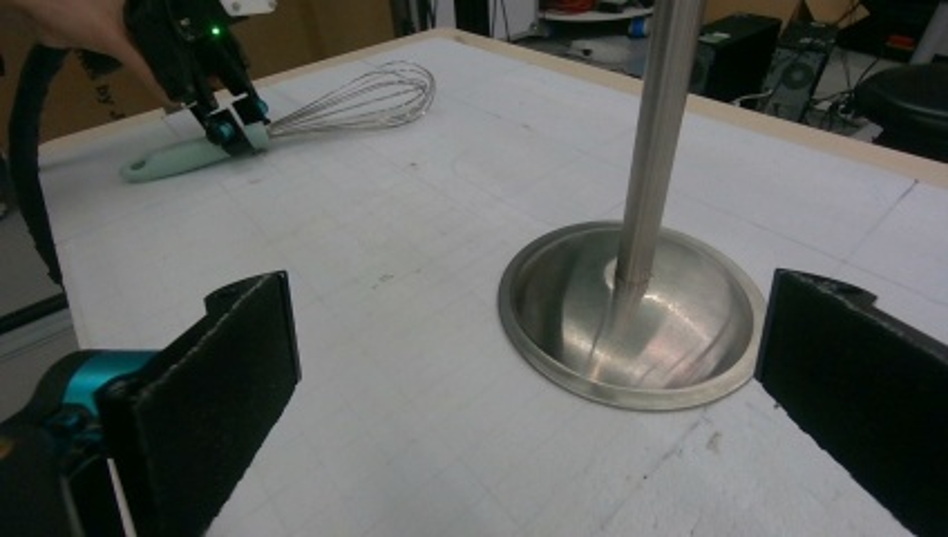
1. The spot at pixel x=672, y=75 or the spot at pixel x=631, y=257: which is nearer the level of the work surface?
the spot at pixel x=631, y=257
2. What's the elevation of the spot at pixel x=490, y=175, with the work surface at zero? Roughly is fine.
0.00 m
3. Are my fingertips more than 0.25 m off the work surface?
no
